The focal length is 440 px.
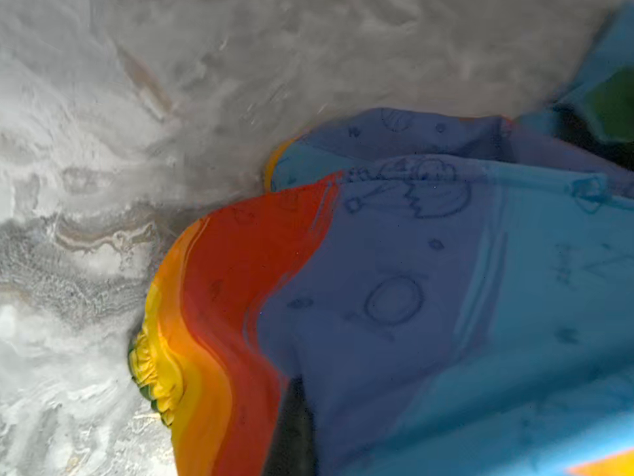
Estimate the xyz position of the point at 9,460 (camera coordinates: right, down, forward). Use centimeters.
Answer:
(-15.8, 10.4, 24.9)

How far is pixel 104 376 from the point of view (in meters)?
0.258

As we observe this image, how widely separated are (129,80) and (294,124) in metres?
0.102

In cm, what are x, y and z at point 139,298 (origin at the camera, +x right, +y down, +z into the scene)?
(-10.1, 3.0, 26.0)

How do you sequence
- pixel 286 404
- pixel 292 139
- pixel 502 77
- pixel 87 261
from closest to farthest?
1. pixel 286 404
2. pixel 87 261
3. pixel 292 139
4. pixel 502 77

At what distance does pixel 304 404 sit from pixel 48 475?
231 millimetres

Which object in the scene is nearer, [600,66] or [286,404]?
[286,404]

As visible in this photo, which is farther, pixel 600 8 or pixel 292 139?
pixel 600 8

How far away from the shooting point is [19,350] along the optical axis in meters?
0.245

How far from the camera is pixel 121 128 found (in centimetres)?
25.0

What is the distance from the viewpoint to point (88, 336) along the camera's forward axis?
0.834 ft

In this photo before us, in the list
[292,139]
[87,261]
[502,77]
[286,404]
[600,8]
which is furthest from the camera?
[600,8]

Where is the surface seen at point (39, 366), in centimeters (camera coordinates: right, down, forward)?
(-14.7, 6.1, 24.9)

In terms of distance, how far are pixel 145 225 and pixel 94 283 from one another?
39 millimetres

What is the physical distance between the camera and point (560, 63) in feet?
1.109

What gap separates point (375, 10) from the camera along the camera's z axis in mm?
290

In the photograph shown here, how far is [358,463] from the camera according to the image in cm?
7.6

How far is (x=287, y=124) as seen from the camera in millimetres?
278

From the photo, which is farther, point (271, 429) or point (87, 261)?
point (87, 261)

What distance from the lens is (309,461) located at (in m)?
0.077

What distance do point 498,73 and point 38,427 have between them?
362 mm

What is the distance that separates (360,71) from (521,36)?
144 millimetres

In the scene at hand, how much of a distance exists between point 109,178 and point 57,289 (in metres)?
0.062
